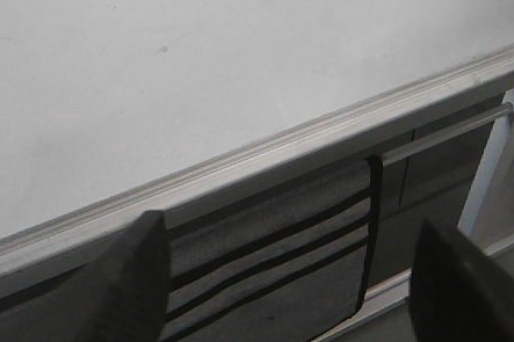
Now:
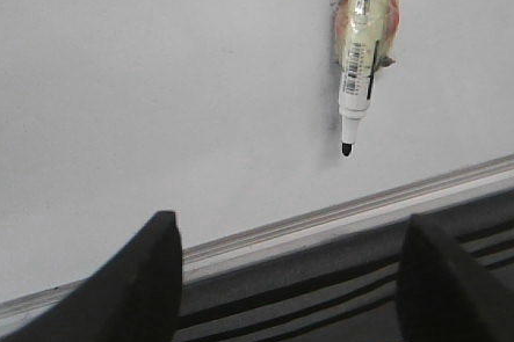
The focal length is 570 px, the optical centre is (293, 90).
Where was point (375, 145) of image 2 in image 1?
[170, 126]
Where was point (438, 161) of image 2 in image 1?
[232, 138]
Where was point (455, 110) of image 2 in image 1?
[240, 89]
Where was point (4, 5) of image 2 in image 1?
out of view
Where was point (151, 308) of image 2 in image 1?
on the gripper
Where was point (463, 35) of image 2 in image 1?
[237, 20]
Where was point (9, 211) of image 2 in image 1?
out of view
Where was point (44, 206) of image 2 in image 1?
out of view
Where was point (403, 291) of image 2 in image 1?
on the gripper
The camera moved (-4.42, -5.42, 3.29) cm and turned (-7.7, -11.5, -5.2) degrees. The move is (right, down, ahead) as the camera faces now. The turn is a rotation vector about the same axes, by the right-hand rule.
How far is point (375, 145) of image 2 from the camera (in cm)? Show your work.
Same point in image 1: (170, 126)
Lens distortion: small
Corrected for the turn = (170, 126) rotated by (7.7, 11.5, 5.2) degrees = (287, 43)
Shift in y = 43 - 145 = -102 px
Pixels from centre = 43 - 90 = -47 px
Depth = (focal length * move down - pixels from centre * move ahead) / shift = (570 * (-5.42) - (-47) * 3.29) / (-102) = (-3089.4 - (-154.63)) / (-102) = -2934.77 / (-102) = 28.8 cm
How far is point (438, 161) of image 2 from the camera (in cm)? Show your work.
Same point in image 1: (232, 138)
Lens distortion: small
Corrected for the turn = (232, 138) rotated by (7.7, 11.5, 5.2) degrees = (346, 61)
Shift in y = 61 - 161 = -100 px
Pixels from centre = 61 - 90 = -29 px
Depth = (focal length * move down - pixels from centre * move ahead) / shift = (570 * (-5.42) - (-29) * 3.29) / (-100) = (-3089.4 - (-95.41)) / (-100) = -2993.99 / (-100) = 29.9 cm
